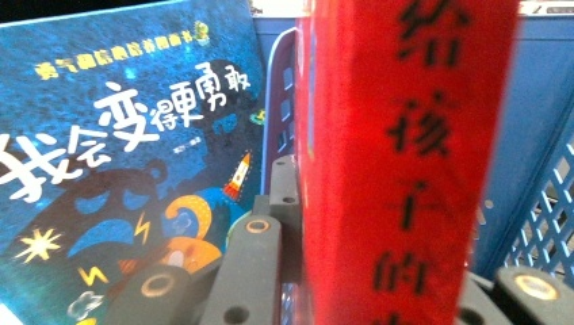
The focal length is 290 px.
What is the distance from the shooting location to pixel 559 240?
0.547ft

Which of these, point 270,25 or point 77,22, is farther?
point 270,25

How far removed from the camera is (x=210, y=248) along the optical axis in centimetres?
23.9

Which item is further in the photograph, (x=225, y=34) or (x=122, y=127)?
(x=225, y=34)

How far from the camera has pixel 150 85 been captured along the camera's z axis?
0.183 meters

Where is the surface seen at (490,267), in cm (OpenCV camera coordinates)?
(17.9, 9.1, 25.5)

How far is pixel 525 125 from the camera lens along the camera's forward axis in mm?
197

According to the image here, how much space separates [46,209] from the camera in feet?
0.495

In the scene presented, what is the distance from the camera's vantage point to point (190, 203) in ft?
0.713

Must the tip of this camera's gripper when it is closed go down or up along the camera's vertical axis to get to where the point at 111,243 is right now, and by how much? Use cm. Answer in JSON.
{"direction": "down", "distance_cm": 4.1}

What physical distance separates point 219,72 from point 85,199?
123 millimetres

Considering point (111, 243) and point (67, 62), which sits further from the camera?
point (111, 243)

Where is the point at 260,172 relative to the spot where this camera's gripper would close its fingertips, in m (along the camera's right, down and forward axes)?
(-0.032, 0.001, 0.157)

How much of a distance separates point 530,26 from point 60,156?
0.902 ft

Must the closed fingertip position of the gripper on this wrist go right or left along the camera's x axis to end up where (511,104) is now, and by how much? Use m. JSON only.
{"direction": "right", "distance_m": 0.143}

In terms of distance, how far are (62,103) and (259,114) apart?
143 mm

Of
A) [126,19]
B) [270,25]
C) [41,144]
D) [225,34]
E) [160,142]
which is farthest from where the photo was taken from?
[270,25]

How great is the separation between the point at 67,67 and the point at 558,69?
0.910ft

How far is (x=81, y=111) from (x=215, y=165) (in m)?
0.097

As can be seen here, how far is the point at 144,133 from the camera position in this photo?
0.604 ft

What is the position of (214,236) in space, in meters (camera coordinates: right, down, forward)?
(-0.058, 0.060, 0.240)

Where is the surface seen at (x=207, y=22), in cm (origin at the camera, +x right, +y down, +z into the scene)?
(-5.5, -10.0, 20.8)

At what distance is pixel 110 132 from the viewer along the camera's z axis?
16.9cm

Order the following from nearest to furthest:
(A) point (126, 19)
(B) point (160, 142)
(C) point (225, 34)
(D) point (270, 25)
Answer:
(A) point (126, 19)
(B) point (160, 142)
(C) point (225, 34)
(D) point (270, 25)

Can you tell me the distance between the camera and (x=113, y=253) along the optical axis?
0.589ft

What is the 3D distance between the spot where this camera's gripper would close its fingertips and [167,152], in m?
0.125

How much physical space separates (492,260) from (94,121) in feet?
1.050
